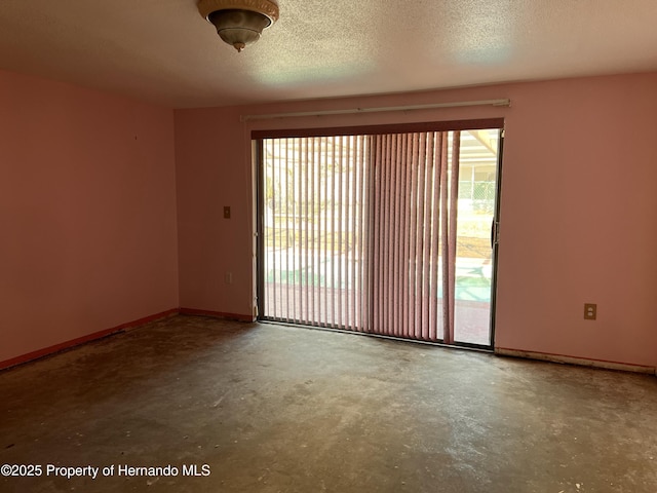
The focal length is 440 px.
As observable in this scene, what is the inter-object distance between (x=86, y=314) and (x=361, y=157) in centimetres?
274

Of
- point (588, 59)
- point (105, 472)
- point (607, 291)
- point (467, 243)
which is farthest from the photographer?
point (467, 243)

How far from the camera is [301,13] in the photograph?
2.10 meters

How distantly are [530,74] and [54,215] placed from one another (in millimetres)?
3721

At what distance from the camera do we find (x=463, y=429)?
7.93 ft

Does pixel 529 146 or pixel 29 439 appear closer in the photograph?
pixel 29 439

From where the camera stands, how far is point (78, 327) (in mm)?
3709

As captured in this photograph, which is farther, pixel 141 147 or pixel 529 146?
pixel 141 147

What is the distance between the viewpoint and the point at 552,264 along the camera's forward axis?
337 centimetres

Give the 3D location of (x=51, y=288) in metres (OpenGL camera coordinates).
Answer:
(-2.17, -0.33, -3.46)

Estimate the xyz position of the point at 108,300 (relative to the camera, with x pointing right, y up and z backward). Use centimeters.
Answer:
(-199, -49, -397)

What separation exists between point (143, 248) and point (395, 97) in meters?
2.77

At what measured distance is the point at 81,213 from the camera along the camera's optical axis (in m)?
3.68

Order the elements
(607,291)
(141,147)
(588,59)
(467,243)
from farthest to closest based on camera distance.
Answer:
(467,243) → (141,147) → (607,291) → (588,59)

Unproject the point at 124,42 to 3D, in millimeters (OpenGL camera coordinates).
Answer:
(-1154, 1154, -2492)

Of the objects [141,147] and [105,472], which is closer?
[105,472]

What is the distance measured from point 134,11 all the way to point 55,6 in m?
0.34

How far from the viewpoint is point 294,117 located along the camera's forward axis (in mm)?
4086

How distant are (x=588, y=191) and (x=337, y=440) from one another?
252 cm

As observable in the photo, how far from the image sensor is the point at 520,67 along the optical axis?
2.93 m

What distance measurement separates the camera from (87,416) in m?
2.54

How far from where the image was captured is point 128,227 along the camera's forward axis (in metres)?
4.16

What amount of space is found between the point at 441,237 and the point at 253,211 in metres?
1.84
